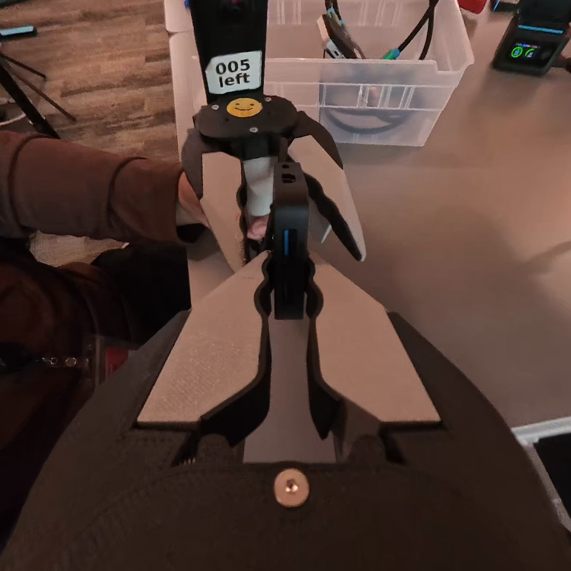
point <215, 65> compared to point <421, 236>, nearer - point <215, 65>
point <308, 172> compared to point <284, 437>, nearer - point <308, 172>
point <358, 451> compared to point <568, 110>, nearer - point <358, 451>
point <161, 325> camera distance - 46.3 centimetres
Euclidean point <421, 236>–point <284, 437> - 23.5 centimetres
distance from point <568, 110> to point <161, 325> - 64.5 centimetres
